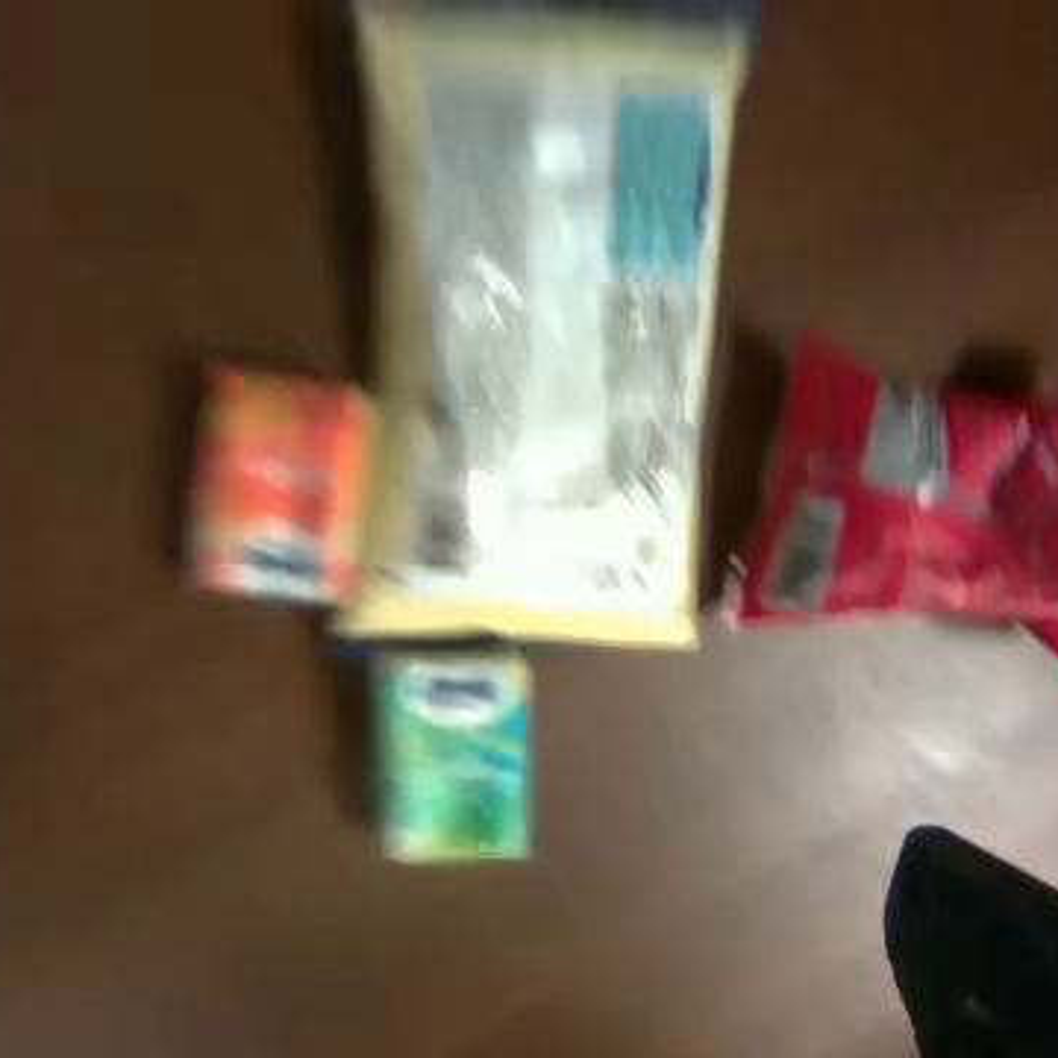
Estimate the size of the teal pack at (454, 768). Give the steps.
Physical size ≈ 7.8 cm
Edges: (451, 657), (457, 860)
Size in the image = √((457 - 451)² + (860 - 657)²) = 203 px
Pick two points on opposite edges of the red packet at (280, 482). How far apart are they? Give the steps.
Physical size ≈ 7.8 cm
Edges: (265, 598), (294, 376)
Size in the image = √((294 - 265)² + (598 - 376)²) = 224 px
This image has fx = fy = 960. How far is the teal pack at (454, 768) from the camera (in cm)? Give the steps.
Distance from the camera = focal length × physical size / size in the image = 960 × 7.8 / 203 = 36.9 cm
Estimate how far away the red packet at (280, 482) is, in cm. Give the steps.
Distance from the camera = focal length × physical size / size in the image = 960 × 7.8 / 224 = 33.4 cm
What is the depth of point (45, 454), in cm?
35.0
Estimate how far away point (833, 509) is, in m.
0.341
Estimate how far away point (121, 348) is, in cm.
35.0
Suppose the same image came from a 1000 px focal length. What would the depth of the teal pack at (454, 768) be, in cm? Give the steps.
Distance from the camera = focal length × physical size / size in the image = 1000 × 7.8 / 203 = 38.4 cm
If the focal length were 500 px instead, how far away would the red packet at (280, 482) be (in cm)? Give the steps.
Distance from the camera = focal length × physical size / size in the image = 500 × 7.8 / 224 = 17.4 cm
